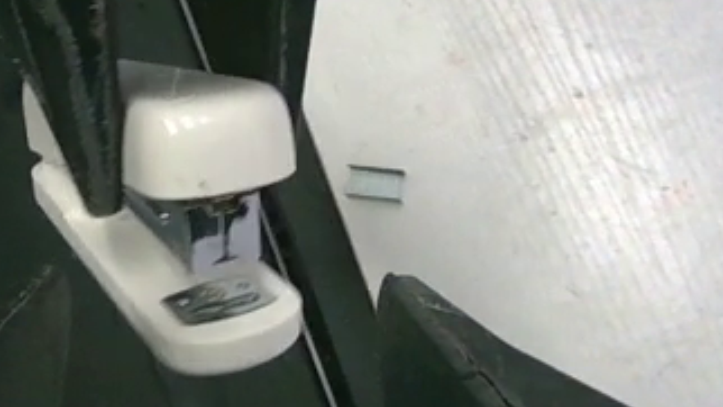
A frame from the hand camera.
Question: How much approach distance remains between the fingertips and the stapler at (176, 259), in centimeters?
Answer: 1.8

